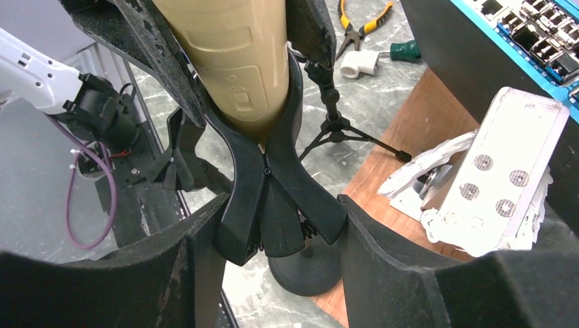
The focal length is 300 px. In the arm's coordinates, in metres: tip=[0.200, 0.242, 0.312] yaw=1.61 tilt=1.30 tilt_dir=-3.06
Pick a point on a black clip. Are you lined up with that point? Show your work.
Black clip: at (273, 198)
Where the gripper would land if lowered vertically: (283, 199)
Gap right in the image ~ 0.003 m
Gap up in the image ~ -0.009 m
Image right, in the arm's axes = (cos(yaw), sin(yaw)) = (cos(1.61), sin(1.61)) = (-0.039, 0.999)
Image up, in the arm's axes = (-sin(yaw), cos(yaw)) = (-0.999, -0.039)
Move = gap right * image right + gap up * image up = 0.003 * (-0.039, 0.999) + (-0.009) * (-0.999, -0.039) = (0.009, 0.003) m
New position = tip + move = (0.200, 0.242) + (0.009, 0.003) = (0.209, 0.245) m
Distance to move = sqrt(0.009**2 + 0.003**2) = 0.009 m
Lined up (within 0.02 m)? 0.009 < 0.02, so yes
